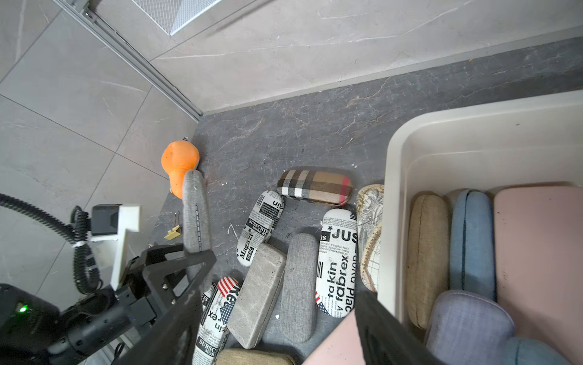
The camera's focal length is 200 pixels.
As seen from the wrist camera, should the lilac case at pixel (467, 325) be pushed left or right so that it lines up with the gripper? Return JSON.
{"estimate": "left"}
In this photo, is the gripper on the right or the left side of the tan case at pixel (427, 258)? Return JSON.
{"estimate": "left"}
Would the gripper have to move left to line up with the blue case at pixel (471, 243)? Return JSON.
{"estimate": false}
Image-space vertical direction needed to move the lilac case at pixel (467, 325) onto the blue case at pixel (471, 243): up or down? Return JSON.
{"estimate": "up"}
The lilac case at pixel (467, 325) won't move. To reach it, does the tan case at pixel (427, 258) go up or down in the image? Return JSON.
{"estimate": "down"}
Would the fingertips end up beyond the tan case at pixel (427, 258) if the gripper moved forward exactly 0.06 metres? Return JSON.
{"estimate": false}
